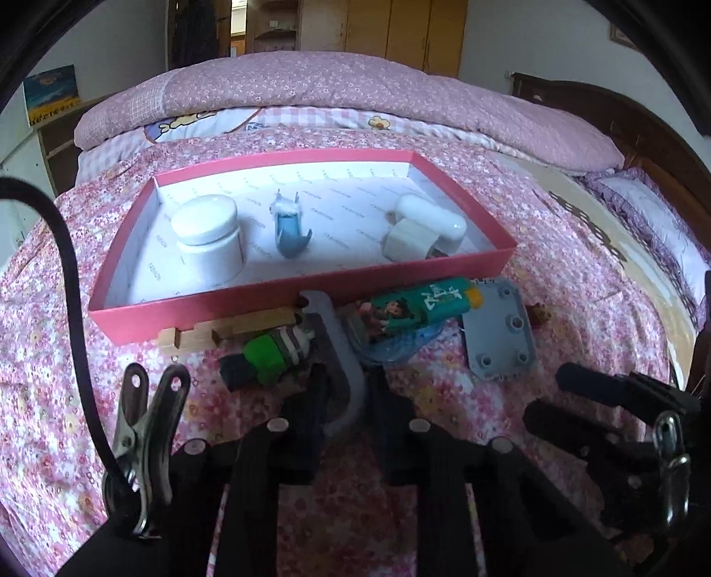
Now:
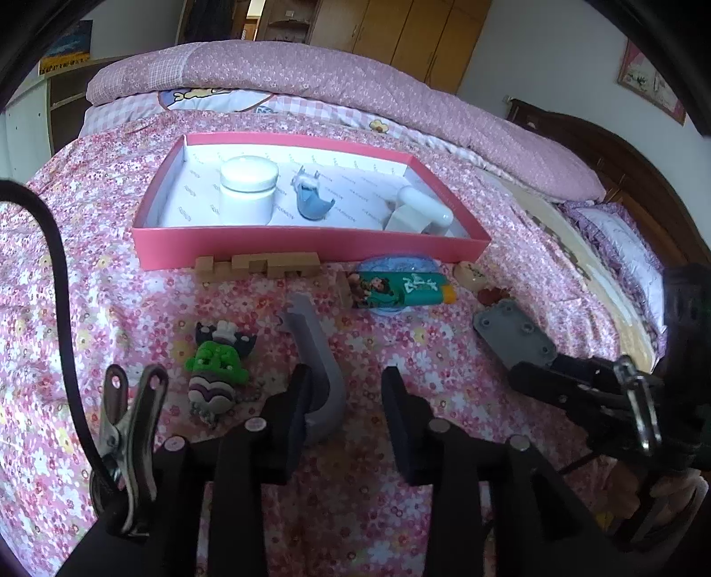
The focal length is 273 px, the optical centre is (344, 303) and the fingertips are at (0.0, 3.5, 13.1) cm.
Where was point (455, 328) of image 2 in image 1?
[475, 375]
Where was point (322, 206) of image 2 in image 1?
[296, 242]
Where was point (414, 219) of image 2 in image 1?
[417, 236]
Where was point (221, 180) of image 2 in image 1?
[175, 234]
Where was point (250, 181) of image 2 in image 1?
[203, 231]
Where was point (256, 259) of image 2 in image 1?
[219, 327]
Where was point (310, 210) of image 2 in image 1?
[285, 246]
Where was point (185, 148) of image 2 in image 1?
[158, 190]
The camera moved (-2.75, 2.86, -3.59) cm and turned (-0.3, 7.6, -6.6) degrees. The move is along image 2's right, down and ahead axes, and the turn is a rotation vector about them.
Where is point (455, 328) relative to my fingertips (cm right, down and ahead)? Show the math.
Same point in image 1: (475, 375)
Lens distortion: too large to triangulate
Estimated depth ≈ 17.7 cm
Right of the camera ≈ 7.7 cm
Down from the camera ≈ 1.7 cm
From the fingertips = (right, down, depth) - fingertips = (7.7, 1.7, 17.7) - (0.0, 3.5, 13.1) = (7.7, -1.8, 4.6) cm
Is that point where the fingertips would close? no
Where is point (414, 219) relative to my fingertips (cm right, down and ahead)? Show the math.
Same point in image 1: (417, 236)
Lens distortion: small
Without the rotation = (417, 236) rotated by (0.3, -7.6, 6.6) degrees = (386, 243)
Shift in x = 386 - 414 = -28 px
Pixels from centre = 386 - 344 = 42 px
Depth = (focal length × move right - pixels from centre × move ahead) / shift = (273 × (-2.75) - 42 × (-3.59)) / (-28) = (-750.75 - (-150.78)) / (-28) = -599.97 / (-28) = 21.4 cm
Right of the camera ≈ 5.8 cm
Down from the camera ≈ -7.0 cm
From the fingertips = (right, down, depth) - fingertips = (5.8, -7.0, 21.4) - (0.0, 3.5, 13.1) = (5.8, -10.5, 8.3) cm
Is that point where the fingertips would close? no
